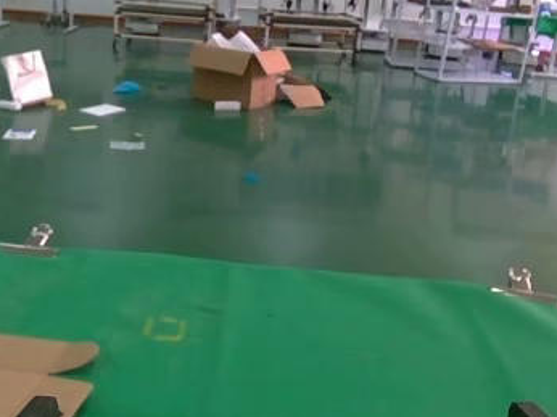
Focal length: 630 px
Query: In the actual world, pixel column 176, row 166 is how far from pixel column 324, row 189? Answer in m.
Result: 0.77 meters
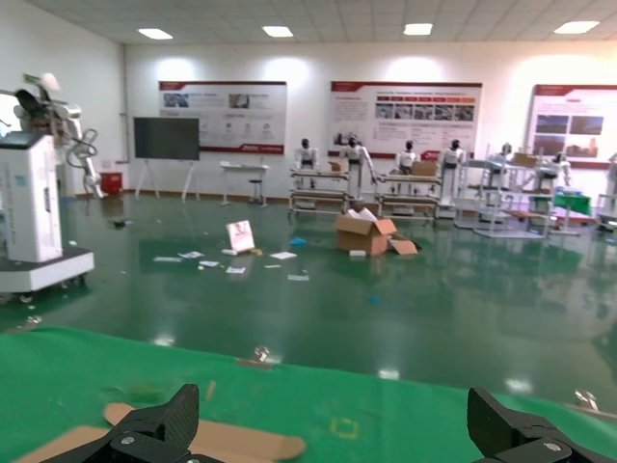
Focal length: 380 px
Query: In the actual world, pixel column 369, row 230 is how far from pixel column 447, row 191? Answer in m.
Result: 3.06 meters
